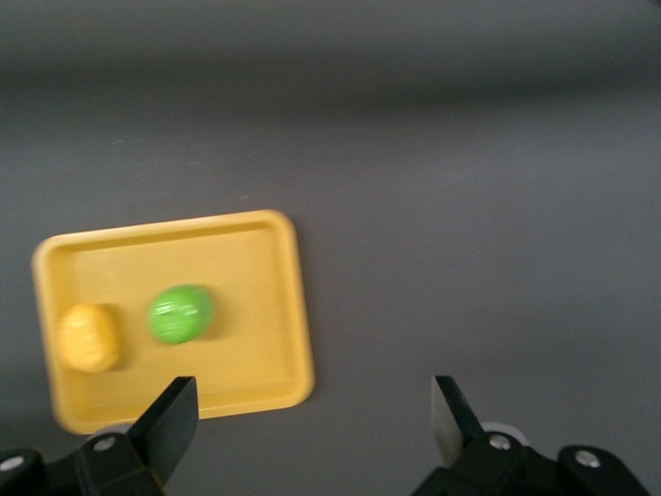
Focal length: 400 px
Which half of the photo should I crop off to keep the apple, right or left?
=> Right
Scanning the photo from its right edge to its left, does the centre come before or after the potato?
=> Before
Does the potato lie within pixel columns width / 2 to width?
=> No
